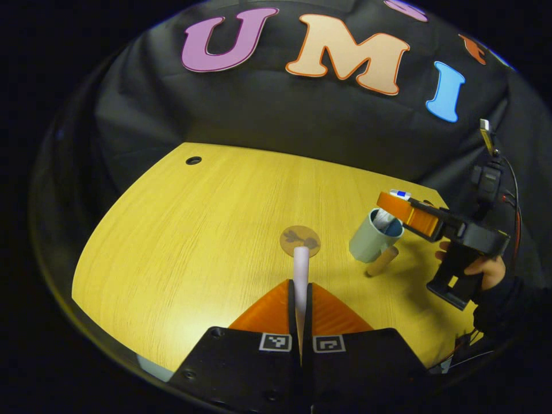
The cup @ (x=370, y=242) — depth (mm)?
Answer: The cup @ (x=370, y=242) sits about 306 mm away.
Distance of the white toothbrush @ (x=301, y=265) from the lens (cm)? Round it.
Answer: The depth is 13 cm.
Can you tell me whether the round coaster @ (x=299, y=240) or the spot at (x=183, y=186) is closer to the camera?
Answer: The closer one is the round coaster @ (x=299, y=240).
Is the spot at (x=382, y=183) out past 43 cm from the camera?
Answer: yes
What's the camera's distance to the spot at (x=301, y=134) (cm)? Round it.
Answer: Approximately 57 cm.
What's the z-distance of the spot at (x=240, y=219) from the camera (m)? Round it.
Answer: I'd say 0.41 m.
